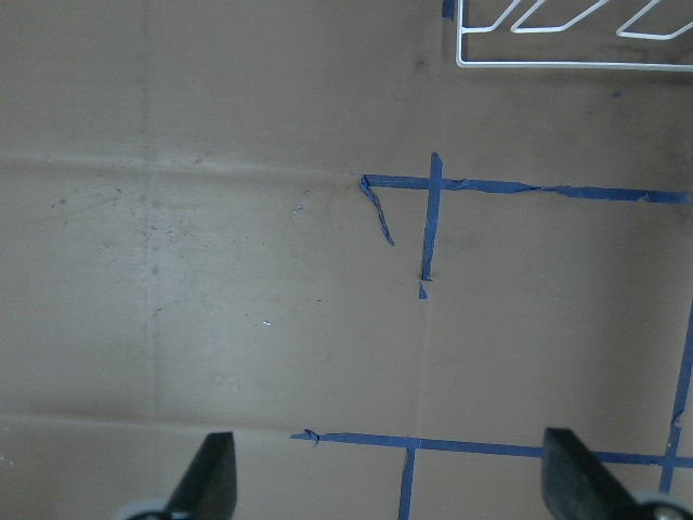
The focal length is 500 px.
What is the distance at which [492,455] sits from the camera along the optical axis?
47.4 centimetres

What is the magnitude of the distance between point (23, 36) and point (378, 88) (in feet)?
1.009

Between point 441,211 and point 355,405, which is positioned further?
point 355,405

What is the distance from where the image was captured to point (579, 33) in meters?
0.410

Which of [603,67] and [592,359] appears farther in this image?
[592,359]

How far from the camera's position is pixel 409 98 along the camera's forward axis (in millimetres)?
425

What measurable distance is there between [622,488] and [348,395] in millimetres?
370

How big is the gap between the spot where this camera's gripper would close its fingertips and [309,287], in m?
0.300

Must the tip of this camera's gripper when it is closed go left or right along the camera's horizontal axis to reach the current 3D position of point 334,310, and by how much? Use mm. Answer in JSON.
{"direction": "left", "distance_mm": 25}

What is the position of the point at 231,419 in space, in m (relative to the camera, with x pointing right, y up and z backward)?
(-0.112, -0.152, -0.478)

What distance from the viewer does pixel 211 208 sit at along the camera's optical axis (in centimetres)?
44.6

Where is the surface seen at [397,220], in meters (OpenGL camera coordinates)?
(0.043, 0.035, -0.442)

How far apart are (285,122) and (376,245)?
132mm

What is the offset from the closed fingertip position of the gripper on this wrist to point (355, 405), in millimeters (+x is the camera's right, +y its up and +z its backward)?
(-5, -79, -311)

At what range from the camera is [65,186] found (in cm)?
44.8

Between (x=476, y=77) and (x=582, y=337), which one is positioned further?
(x=582, y=337)

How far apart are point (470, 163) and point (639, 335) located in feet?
0.713

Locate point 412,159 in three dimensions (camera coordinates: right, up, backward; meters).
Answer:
(0.054, 0.086, -0.433)

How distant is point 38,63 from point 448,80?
0.351 meters

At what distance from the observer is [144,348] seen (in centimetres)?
47.0

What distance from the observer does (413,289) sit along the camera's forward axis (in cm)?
45.1

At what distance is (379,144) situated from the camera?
43.2 centimetres

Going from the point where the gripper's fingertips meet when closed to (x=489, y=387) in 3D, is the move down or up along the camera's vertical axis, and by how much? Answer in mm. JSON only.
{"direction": "down", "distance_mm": 59}

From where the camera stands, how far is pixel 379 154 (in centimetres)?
43.3

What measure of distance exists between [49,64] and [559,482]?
0.488 m
